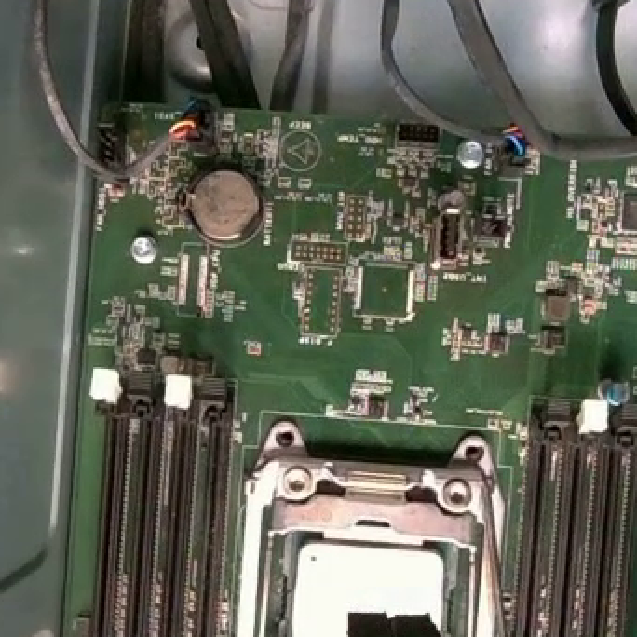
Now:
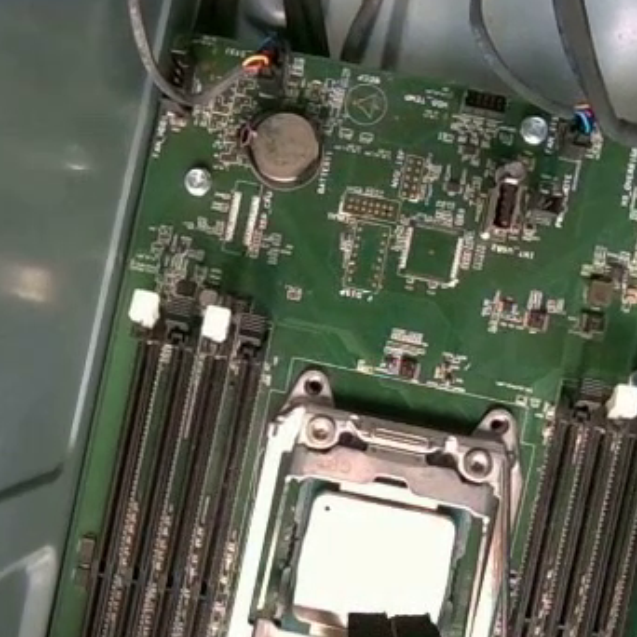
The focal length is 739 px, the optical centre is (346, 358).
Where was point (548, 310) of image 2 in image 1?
[508, 331]
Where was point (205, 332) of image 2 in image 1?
[169, 401]
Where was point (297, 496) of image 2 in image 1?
[282, 549]
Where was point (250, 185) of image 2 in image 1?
[196, 246]
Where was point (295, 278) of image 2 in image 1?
[252, 333]
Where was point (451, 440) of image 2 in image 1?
[427, 474]
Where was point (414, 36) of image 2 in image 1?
[341, 73]
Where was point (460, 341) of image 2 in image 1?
[425, 374]
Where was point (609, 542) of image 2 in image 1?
[599, 553]
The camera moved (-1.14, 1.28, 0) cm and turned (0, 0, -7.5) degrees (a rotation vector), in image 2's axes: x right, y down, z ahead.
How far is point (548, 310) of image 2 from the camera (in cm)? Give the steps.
Same point in image 1: (508, 331)
Lens distortion: small
With the camera's turn undone = (508, 331) rotated by (0, 0, 7.5) degrees = (510, 352)
Shift in y = 352 − 310 = 42 px
Pixels from centre = 352 − 358 = -6 px
Depth = (focal length × move down − pixels from centre × move ahead) / shift = (739 × 1.28 − (-6) × 0) / 42 = (945.92 − 0) / 42 = 945.92 / 42 = 22.5 cm
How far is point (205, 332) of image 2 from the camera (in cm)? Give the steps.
Same point in image 1: (169, 401)
Lens distortion: small
With the camera's turn undone = (169, 401) rotated by (0, 0, 7.5) degrees = (165, 378)
Shift in y = 378 − 332 = 46 px
Pixels from centre = 378 − 358 = 20 px
Depth = (focal length × move down − pixels from centre × move ahead) / shift = (739 × 1.28 − 20 × 0) / 46 = (945.92 − 0) / 46 = 945.92 / 46 = 20.6 cm
